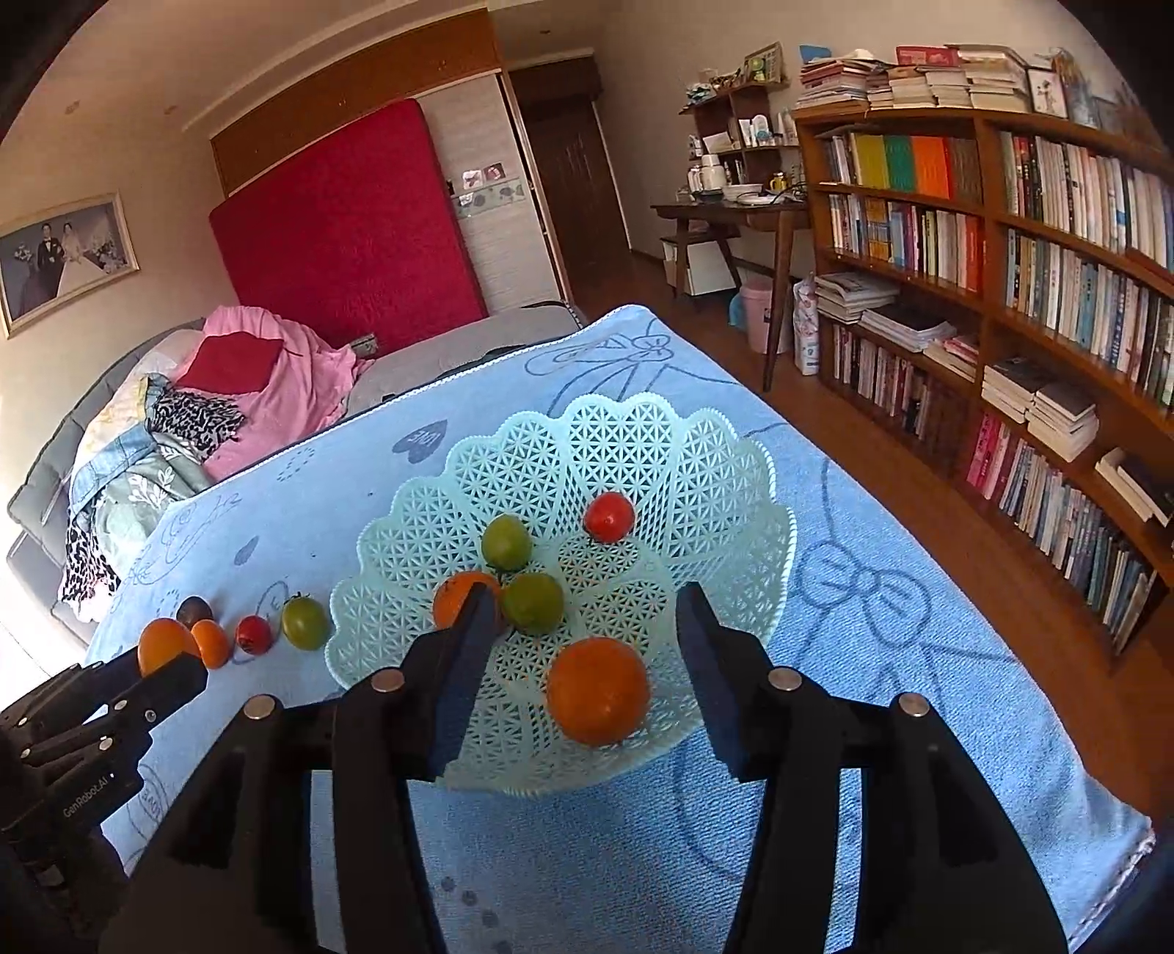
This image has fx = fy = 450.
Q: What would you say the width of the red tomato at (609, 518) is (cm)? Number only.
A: 2.7
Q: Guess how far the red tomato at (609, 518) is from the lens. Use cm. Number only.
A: 23.8
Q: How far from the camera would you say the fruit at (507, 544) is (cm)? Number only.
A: 24.3
